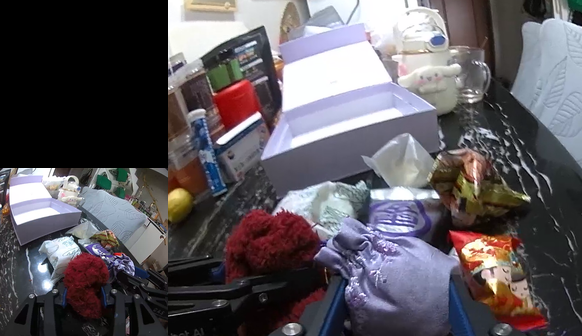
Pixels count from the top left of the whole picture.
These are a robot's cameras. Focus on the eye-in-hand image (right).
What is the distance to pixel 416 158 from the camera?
206mm

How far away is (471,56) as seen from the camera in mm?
414

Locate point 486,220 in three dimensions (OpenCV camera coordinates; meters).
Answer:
(0.089, 0.040, 0.185)

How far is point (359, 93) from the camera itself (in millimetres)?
482

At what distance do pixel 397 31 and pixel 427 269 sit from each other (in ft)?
1.255

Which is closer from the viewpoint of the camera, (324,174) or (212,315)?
(212,315)

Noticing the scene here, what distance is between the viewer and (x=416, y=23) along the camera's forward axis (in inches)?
14.93

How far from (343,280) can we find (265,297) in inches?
1.78

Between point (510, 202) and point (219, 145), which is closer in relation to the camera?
point (510, 202)

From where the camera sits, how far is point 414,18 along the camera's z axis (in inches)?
14.87

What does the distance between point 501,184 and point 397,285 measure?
139mm

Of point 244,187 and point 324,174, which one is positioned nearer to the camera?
point 324,174

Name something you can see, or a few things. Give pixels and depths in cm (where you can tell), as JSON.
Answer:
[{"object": "red snack packet", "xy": [501, 278], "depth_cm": 10.9}, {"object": "lemon", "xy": [178, 204]}, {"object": "lilac embroidered drawstring pouch", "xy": [395, 282], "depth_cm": 9.4}, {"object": "glass mug", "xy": [471, 73]}, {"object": "open lilac box", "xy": [354, 126]}, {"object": "gold packet", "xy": [468, 184], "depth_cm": 15.6}]

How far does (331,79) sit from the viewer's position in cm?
50.9

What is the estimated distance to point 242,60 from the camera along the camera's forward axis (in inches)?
20.11

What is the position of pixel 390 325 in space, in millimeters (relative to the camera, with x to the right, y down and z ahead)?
(5, 64, 88)

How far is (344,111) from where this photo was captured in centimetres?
49.2

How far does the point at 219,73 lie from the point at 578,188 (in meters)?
0.597
